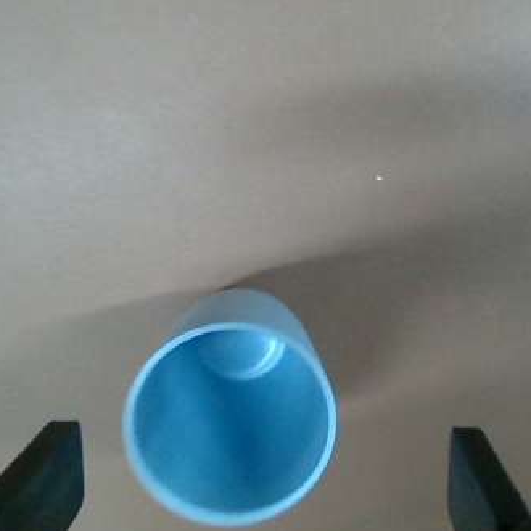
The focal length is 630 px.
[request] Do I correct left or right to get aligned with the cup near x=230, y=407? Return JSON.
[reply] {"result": "left"}
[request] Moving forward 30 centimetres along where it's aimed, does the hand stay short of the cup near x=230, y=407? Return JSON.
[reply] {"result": false}
